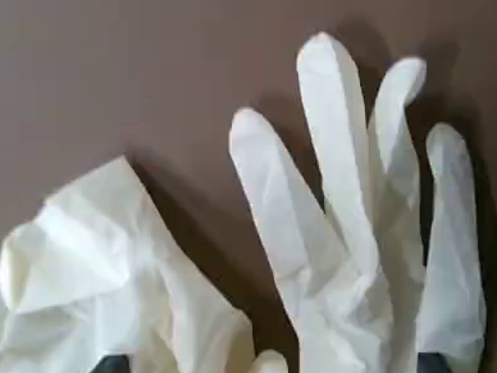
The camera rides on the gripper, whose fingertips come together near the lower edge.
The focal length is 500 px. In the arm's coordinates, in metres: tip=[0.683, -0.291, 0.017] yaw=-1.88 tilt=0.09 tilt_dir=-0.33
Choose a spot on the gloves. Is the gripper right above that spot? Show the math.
Gloves: at (317, 313)
Going straight down, the gripper lands at: (278, 359)
Error right in the picture ≈ 0.012 m
Error up in the picture ≈ 0.018 m
Picture right, in the arm's axes = (cos(yaw), sin(yaw)) = (cos(-1.88), sin(-1.88)) = (-0.304, -0.953)
Picture up, in the arm's axes = (-sin(yaw), cos(yaw)) = (0.953, -0.304)
Move = error right × picture right + error up × picture up = 0.012 × (-0.304, -0.953) + 0.018 × (0.953, -0.304) = (0.014, -0.017) m
Target = tip + move = (0.683, -0.291) + (0.014, -0.017) = (0.697, -0.308) m
Distance to move = √(0.014² + (-0.017)²) = 0.022 m
Lined up (within 0.02 m)? 0.022 ≥ 0.02, so no
